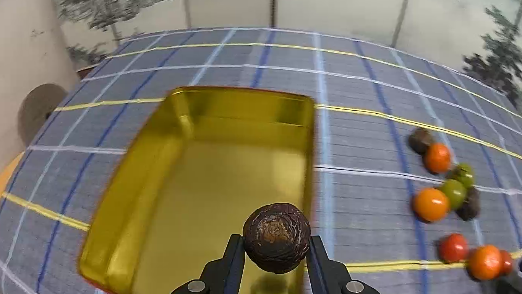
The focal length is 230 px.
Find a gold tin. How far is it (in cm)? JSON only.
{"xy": [182, 166], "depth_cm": 24.3}
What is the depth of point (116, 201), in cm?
17.6
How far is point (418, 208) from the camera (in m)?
0.208
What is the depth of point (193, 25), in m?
0.922
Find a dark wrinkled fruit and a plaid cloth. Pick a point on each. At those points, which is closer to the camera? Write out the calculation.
Dark wrinkled fruit: at (276, 237), depth: about 10.7 cm
Plaid cloth: at (369, 159), depth: about 26.1 cm
Compare the depths: 10.7 < 26.1
Answer: dark wrinkled fruit
